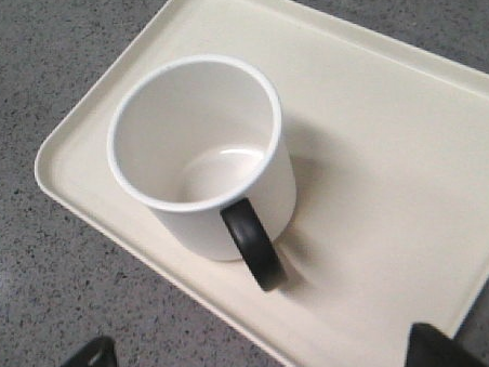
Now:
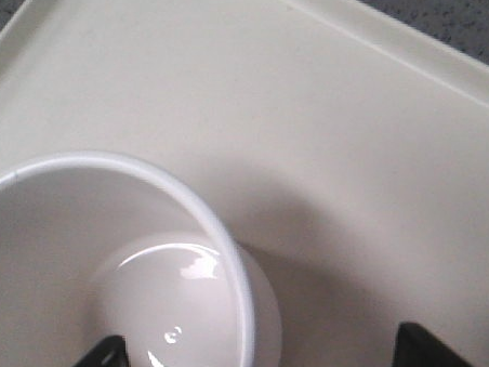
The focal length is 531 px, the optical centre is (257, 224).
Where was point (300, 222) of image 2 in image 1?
[307, 135]
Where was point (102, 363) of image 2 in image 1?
on the gripper
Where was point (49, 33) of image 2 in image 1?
[158, 48]
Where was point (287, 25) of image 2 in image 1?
[298, 37]
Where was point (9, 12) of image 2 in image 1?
[132, 40]
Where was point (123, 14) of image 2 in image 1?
[202, 37]
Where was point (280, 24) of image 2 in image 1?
[295, 36]
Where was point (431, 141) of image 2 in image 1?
[382, 89]
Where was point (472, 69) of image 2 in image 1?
[403, 49]
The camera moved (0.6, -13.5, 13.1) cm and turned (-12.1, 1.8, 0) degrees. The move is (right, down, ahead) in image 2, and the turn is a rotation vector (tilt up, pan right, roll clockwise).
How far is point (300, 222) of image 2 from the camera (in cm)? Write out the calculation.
Match in image 1: (307, 135)
Lens distortion: small
With the camera's turn undone = (307, 135) rotated by (12.1, -1.8, 0) degrees = (293, 14)
Disparity in y = 14 - 222 = -208 px
Pixels from centre = 14 - 224 = -210 px
Depth = (focal length * move down - pixels from centre * move ahead) / disparity = (531 * (-13.5) - (-210) * 13.1) / (-208) = (-7168.5 - (-2751)) / (-208) = -4417.5 / (-208) = 21.2 cm
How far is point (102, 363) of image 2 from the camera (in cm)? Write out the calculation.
Match in image 1: it moves with the camera, so can't triangulate
Estimated depth: about 9.8 cm
